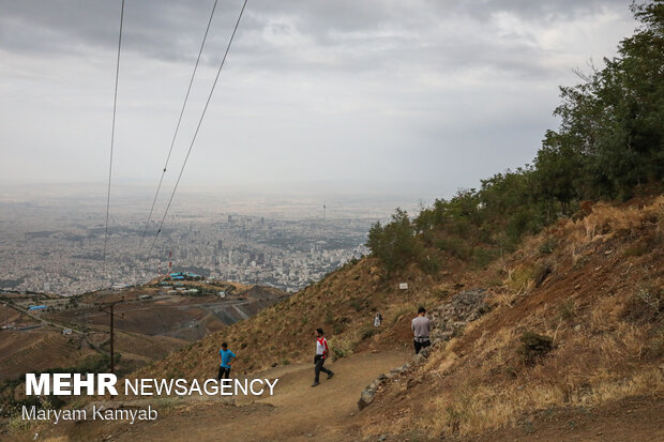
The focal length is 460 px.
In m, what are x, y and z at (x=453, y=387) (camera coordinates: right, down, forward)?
(2.44, 3.35, 9.30)

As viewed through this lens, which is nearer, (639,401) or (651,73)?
(639,401)

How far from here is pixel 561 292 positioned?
39.5 ft

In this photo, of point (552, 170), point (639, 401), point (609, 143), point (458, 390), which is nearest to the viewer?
point (639, 401)

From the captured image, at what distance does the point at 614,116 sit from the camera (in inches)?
811

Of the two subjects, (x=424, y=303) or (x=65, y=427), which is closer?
(x=65, y=427)

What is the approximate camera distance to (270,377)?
1764 cm

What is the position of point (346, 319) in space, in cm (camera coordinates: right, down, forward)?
(86, 587, 2762)

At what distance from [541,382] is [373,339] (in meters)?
11.3

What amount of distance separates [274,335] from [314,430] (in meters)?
19.7

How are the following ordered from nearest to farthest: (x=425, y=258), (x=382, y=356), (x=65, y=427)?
(x=65, y=427) → (x=382, y=356) → (x=425, y=258)

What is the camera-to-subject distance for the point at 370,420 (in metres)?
9.59

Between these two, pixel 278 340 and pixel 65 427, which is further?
pixel 278 340

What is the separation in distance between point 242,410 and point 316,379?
2.86 m

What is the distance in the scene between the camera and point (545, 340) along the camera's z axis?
29.8ft

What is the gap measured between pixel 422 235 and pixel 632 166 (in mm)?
18096

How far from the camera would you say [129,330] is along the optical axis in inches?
2537

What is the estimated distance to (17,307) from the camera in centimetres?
7331

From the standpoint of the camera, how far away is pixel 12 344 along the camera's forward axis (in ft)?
170

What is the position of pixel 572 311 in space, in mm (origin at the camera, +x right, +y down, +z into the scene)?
(5296, 2005, 10211)

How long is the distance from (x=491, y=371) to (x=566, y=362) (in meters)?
1.48

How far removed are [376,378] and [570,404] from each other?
6634 mm

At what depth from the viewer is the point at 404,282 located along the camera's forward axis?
1202 inches
